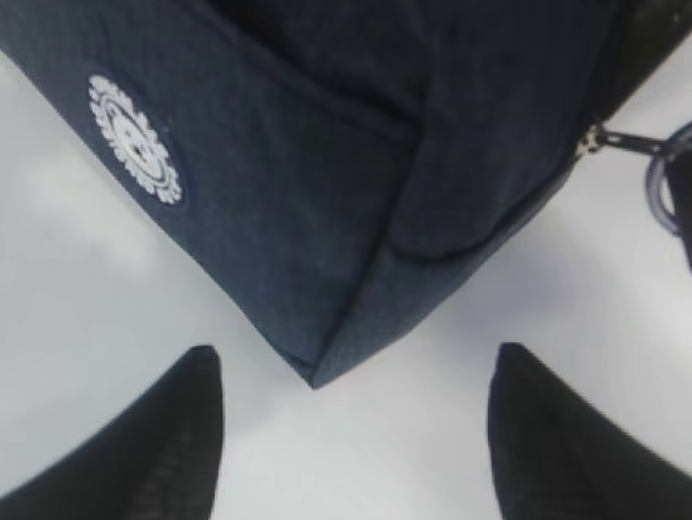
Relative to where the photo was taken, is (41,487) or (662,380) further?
(662,380)

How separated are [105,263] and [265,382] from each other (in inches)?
2.67

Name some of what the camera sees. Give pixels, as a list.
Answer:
- round white logo [135,141]

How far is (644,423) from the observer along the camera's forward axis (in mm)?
208

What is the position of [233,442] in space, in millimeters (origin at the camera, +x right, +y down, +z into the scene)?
(-34, 55, 203)

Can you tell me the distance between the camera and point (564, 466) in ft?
0.282

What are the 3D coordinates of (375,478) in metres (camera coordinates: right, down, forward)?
(0.009, 0.065, 0.201)

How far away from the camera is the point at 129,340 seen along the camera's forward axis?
8.36 inches

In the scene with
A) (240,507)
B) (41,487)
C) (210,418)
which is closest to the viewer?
(41,487)

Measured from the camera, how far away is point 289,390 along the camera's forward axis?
0.208 m

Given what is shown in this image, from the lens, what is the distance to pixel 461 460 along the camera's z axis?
203 millimetres

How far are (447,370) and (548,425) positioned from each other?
12.1 centimetres

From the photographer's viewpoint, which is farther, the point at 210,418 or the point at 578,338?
the point at 578,338

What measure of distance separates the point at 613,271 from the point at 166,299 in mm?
150

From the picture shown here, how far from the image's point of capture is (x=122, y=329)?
21.3 centimetres

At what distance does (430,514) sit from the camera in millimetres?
199

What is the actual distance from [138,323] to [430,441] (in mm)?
100

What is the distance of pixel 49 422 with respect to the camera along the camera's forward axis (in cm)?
20.4
